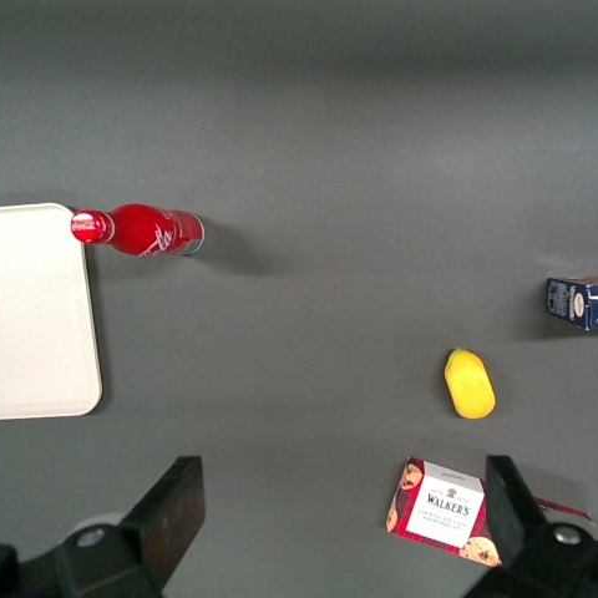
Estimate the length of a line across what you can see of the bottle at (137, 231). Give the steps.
Physical size ≈ 4.8 cm
Edge pixels: (137, 203), (137, 256)
Apparent size = 256 − 203 = 53 px
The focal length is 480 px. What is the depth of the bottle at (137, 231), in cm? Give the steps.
Depth = focal length × physical size ÷ apparent size = 480 × 4.8 ÷ 53 = 43.5 cm
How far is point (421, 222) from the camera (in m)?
0.56
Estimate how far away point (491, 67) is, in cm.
54.1
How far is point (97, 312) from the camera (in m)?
0.58
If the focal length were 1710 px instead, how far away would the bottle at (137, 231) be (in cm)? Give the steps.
Depth = focal length × physical size ÷ apparent size = 1710 × 4.8 ÷ 53 = 154.9 cm
